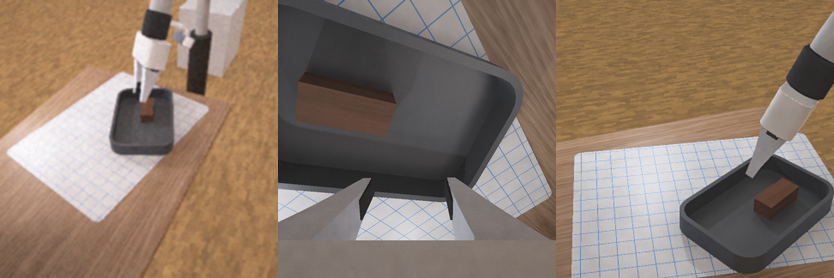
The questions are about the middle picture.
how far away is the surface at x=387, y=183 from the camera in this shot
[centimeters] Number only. 26.4
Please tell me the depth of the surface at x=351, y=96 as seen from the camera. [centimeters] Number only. 18.8
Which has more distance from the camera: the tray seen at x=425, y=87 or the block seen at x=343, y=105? tray
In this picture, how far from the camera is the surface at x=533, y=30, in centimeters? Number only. 22.5
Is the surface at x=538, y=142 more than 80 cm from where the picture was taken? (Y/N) N.
